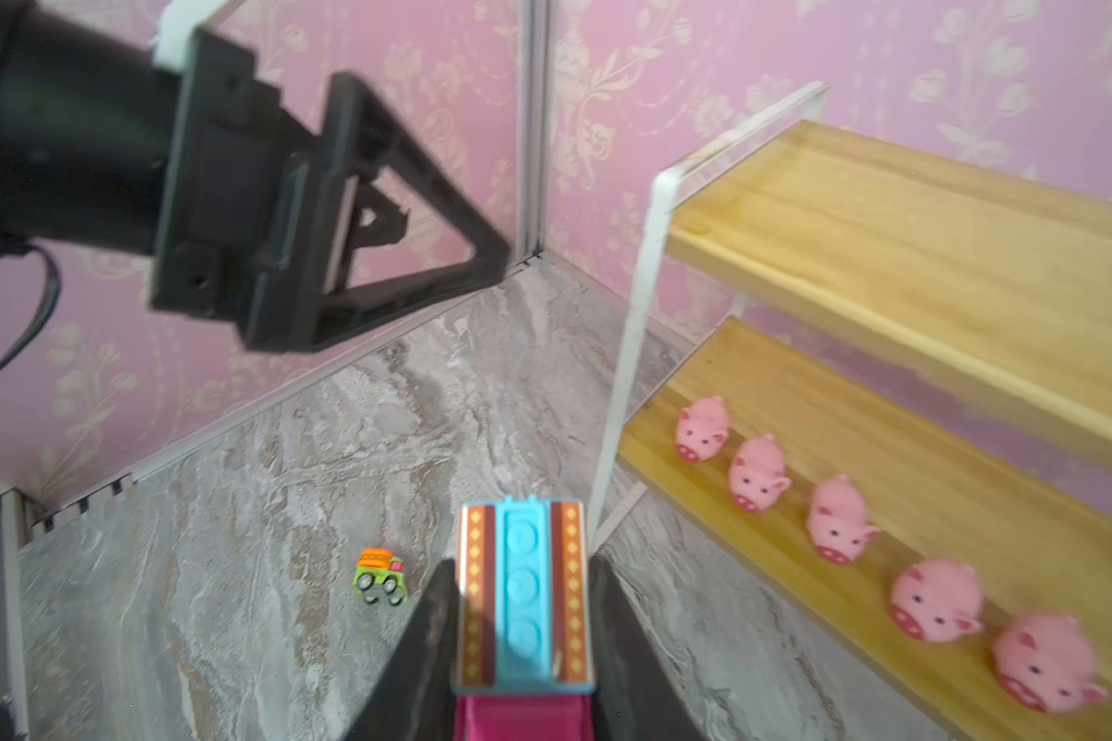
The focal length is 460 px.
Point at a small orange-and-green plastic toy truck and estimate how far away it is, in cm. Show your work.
Position in the image: (380, 574)
Endpoints: (355, 574), (404, 579)
Size in the image = sqrt((404 - 355)^2 + (579 - 574)^2) = 49 px
Real size ≈ 4.3 cm
Distance from the camera = focal length * real size / size in the image = 460 * 4.3 / 49 = 40.4 cm
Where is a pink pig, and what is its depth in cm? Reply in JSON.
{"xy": [936, 599], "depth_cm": 24.5}
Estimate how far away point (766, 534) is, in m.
0.295
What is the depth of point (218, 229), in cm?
11.4
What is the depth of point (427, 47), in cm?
55.8
